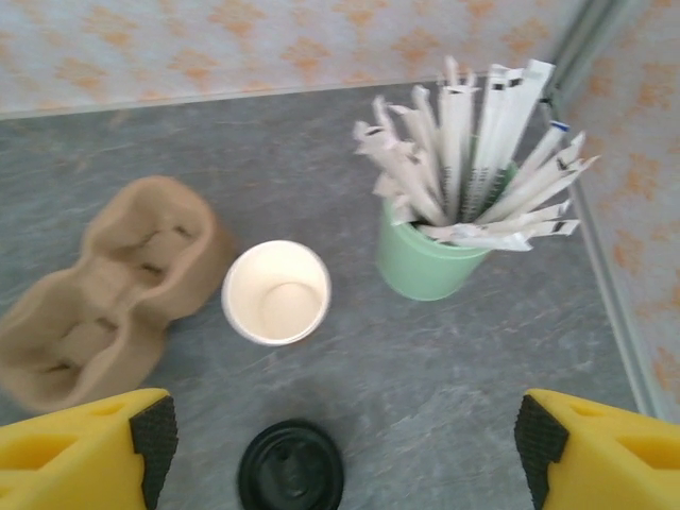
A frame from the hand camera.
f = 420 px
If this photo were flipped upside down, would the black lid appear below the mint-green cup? no
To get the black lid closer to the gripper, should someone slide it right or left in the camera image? right
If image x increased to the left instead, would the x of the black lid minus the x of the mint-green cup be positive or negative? positive
